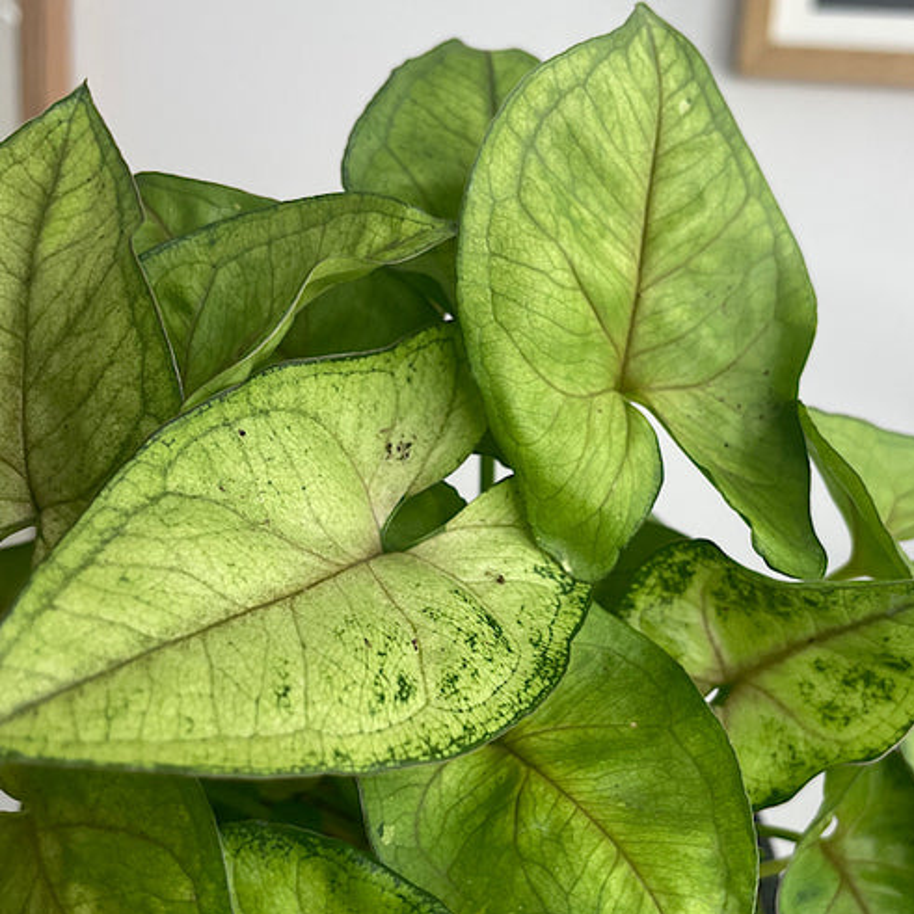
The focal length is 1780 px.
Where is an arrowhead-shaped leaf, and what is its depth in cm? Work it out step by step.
Location: (592, 825)
Opposite edges: (380, 773), (752, 888)
Apparent span = √((752 − 380)² + (888 − 773)²) = 389 px
Real span ≈ 8.0 cm
Depth = focal length × real span / apparent span = 1780 × 8.0 / 389 = 36.6 cm
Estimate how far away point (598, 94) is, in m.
0.366
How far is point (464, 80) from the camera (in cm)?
43.2
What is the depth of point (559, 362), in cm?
37.4
